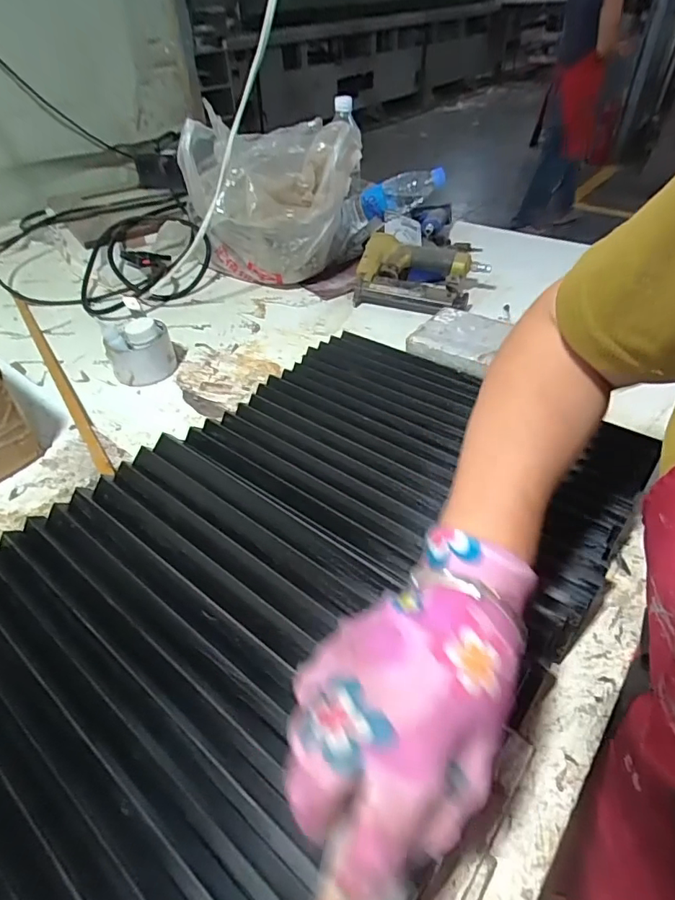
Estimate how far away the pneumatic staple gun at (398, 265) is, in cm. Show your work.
Edges: (356, 268), (468, 283)
Actual span ≈ 18.2 cm
Apparent span = √((468 - 356)² + (283 - 268)²) = 113 px
Focal length ≈ 500 px
Depth = focal length · actual span / apparent span = 500 · 18.2 / 113 = 80.5 cm
